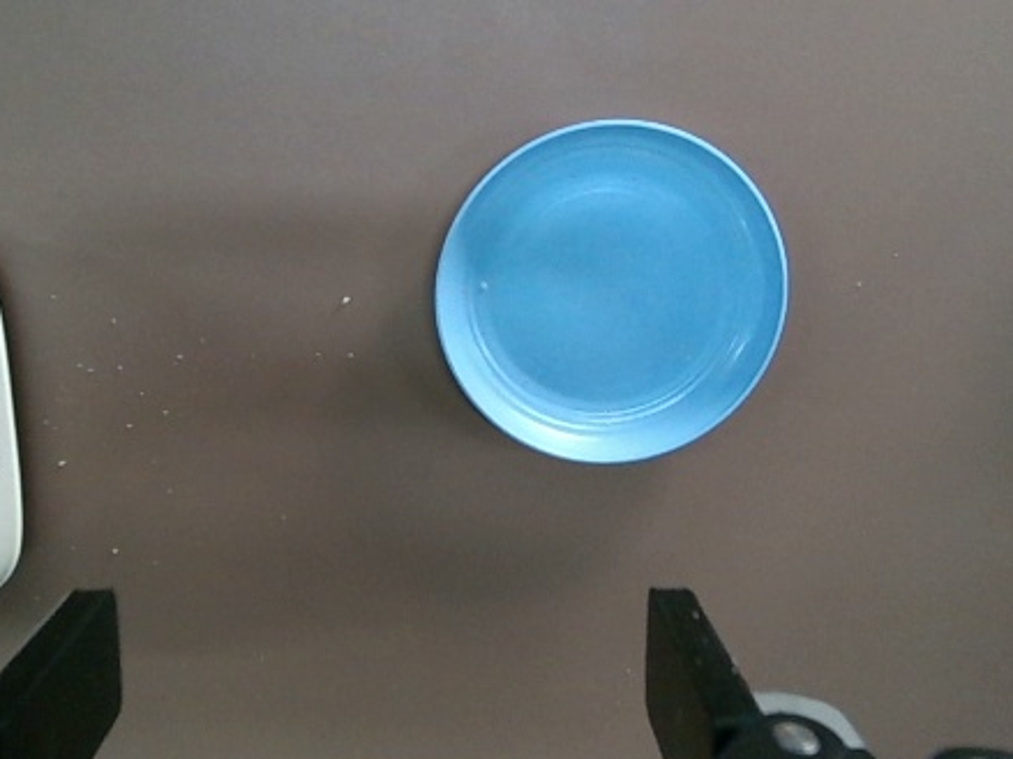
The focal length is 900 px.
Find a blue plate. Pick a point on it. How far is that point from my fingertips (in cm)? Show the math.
Where the fingertips would meet: pixel (388, 605), depth ≈ 16.4 cm
Blue plate: pixel (612, 280), depth ≈ 51.9 cm
Forward = object depth − fingertip depth = 51.9 − 16.4 = 35.5 cm
Right of the fingertips ≈ 10.8 cm
Down from the fingertips ≈ -5.5 cm
Straight-line distance = √(forward² + right² + down²) = √(35.5² + 10.8² + (-5.5)²) = 37.5 cm
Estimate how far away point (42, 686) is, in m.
0.12
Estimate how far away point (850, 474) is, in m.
0.56
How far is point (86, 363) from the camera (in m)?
0.52
